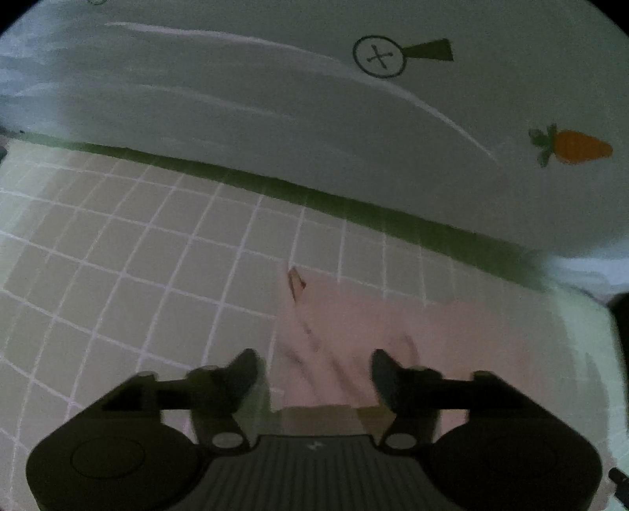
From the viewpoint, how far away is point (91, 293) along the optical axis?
0.476ft

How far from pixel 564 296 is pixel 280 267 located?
0.401 metres

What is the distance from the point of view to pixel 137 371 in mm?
135

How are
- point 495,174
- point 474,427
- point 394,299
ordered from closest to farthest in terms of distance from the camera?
point 474,427, point 495,174, point 394,299

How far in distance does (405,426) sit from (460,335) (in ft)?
0.571

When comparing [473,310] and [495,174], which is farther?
[473,310]

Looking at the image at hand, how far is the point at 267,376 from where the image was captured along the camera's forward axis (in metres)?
0.157

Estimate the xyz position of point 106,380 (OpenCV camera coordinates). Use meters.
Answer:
(-0.115, 0.050, 0.125)

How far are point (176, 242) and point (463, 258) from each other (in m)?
0.250

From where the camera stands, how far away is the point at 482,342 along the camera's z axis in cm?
21.9

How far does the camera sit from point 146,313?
15.2cm

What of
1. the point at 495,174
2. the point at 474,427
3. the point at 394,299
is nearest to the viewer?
the point at 474,427

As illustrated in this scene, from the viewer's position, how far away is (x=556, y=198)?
152mm

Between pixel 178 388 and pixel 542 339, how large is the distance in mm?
335

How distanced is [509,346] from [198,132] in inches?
11.80

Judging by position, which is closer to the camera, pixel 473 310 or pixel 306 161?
pixel 306 161

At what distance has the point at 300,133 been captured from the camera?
0.150 meters

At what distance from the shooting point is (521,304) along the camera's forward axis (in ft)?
0.872

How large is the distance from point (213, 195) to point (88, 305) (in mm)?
123

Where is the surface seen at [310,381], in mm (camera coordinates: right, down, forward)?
(-5, 52, 162)

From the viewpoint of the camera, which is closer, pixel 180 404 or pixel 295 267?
pixel 180 404

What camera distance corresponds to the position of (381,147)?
15.2 cm

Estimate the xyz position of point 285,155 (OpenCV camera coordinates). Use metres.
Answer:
(-0.020, -0.080, 0.166)
